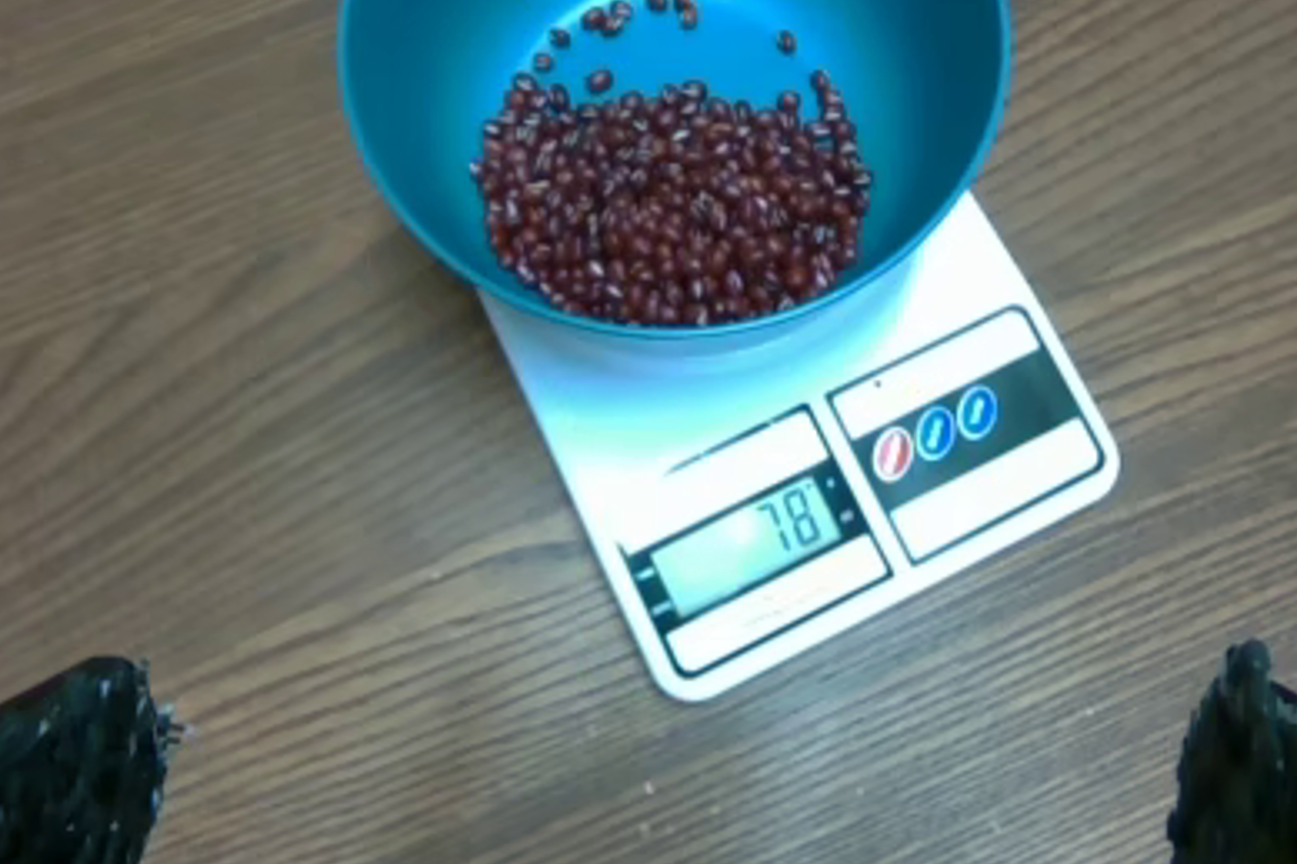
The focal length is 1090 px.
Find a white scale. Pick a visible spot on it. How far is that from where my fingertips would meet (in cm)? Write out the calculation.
Where the fingertips would meet: pixel (676, 722), depth ~ 9.5 cm
White scale: pixel (805, 465), depth ~ 31.8 cm
Forward = object depth - fingertip depth = 31.8 - 9.5 = 22.3 cm
Right of the fingertips ~ 3.5 cm
Down from the fingertips ~ 0.3 cm
Distance = sqrt(forward**2 + right**2 + down**2) = sqrt(22.3**2 + 3.5**2 + 0.3**2) = 22.6 cm
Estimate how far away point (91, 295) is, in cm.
35.9
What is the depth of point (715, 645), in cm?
30.6
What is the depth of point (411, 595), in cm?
32.6
